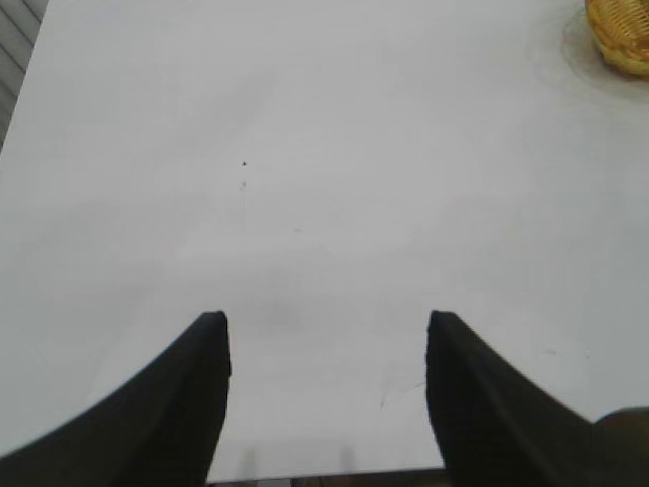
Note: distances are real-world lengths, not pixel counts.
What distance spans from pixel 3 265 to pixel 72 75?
0.568ft

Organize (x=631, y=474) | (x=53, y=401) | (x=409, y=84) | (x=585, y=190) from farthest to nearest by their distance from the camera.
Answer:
1. (x=409, y=84)
2. (x=585, y=190)
3. (x=53, y=401)
4. (x=631, y=474)

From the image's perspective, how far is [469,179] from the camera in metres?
0.380

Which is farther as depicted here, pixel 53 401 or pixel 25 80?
pixel 25 80

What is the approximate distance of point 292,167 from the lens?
0.395 m

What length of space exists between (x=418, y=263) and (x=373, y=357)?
0.227 feet

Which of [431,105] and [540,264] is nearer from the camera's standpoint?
[540,264]

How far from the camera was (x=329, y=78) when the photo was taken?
1.416ft

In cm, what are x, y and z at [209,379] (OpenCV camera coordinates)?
(-2.2, 2.6, 10.6)

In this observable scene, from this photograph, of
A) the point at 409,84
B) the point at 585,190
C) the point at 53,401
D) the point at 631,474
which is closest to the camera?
the point at 631,474

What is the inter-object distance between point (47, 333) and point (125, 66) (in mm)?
229

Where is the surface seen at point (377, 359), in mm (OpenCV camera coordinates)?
(32, 70, 327)

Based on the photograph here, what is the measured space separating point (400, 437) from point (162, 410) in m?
0.249

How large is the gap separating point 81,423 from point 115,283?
301mm

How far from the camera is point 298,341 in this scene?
0.335m

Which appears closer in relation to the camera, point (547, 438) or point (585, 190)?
point (547, 438)

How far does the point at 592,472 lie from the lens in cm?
6.5

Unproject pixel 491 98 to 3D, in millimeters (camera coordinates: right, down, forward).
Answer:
(128, -111, 412)

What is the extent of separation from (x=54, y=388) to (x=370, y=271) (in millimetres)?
205

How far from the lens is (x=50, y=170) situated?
40.7cm

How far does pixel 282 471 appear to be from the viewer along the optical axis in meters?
0.303

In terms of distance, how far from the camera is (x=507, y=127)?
1.309ft

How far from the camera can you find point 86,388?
33.1cm
